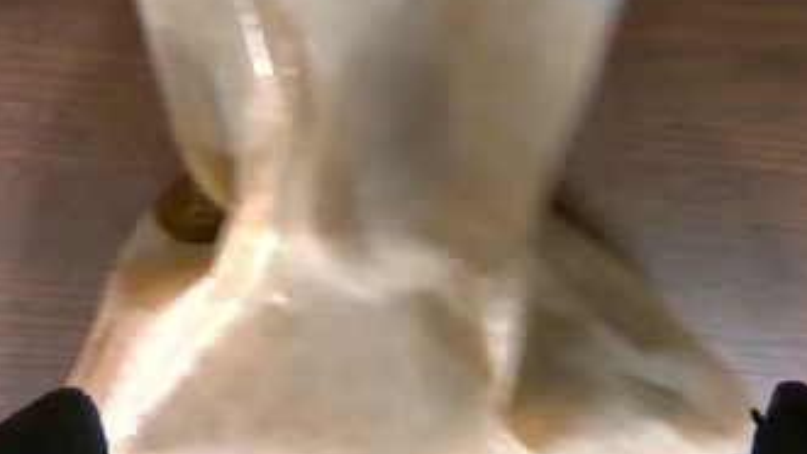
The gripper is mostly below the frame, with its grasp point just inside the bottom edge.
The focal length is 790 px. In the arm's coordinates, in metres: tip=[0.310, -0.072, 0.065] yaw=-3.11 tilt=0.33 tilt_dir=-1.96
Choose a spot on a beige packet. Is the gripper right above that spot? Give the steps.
Beige packet: at (396, 381)
Where the gripper would land: (413, 321)
Offset right in the image ~ -0.002 m
Offset up in the image ~ -0.011 m
Image right, in the arm's axes = (cos(yaw), sin(yaw)) = (cos(-3.11), sin(-3.11)) = (-1.000, -0.032)
Image up, in the arm's axes = (-sin(yaw), cos(yaw)) = (0.032, -1.000)
Move = offset right * image right + offset up * image up = -0.002 * (-1.000, -0.032) + (-0.011) * (0.032, -1.000) = (0.002, 0.011) m
New position = tip + move = (0.310, -0.072) + (0.002, 0.011) = (0.312, -0.061) m
Distance to move = sqrt(0.002**2 + 0.011**2) = 0.011 m
Lined up (within 0.02 m)? 0.011 < 0.02, so yes
